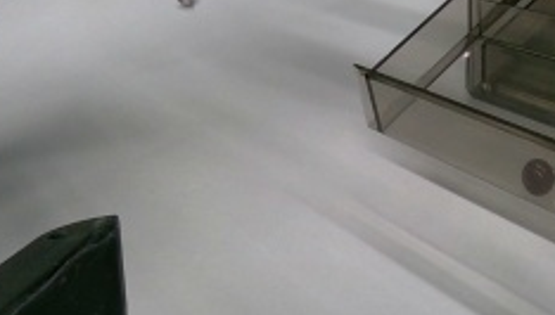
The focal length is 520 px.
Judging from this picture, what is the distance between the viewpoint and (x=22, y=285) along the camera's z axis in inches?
2.57

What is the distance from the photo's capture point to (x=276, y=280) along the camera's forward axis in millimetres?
201

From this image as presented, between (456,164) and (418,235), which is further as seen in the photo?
(418,235)

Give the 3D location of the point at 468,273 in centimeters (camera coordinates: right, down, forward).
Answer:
(6.9, 4.2, 17.8)

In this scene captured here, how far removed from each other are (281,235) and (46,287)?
154 mm

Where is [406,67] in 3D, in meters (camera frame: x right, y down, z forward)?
(0.047, -0.032, 0.185)

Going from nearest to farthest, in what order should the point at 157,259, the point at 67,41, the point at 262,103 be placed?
the point at 157,259 → the point at 262,103 → the point at 67,41

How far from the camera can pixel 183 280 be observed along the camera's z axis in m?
0.215

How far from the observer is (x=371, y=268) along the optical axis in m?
0.192

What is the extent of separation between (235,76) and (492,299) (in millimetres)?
194

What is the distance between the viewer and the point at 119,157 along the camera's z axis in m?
0.288

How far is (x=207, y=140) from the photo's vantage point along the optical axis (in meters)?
0.275

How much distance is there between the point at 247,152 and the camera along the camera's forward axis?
25.9 cm

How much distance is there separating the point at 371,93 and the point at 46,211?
0.187 m

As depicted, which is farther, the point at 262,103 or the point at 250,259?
the point at 262,103

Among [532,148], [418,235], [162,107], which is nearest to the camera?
[532,148]

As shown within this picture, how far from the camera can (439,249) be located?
188 millimetres

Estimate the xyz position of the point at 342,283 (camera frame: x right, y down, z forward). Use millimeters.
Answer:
(25, 48, 192)

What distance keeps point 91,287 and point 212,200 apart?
0.167m

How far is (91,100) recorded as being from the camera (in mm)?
338

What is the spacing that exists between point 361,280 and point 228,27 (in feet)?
0.715

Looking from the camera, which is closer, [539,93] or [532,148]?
[532,148]

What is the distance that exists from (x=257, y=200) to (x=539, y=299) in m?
0.123
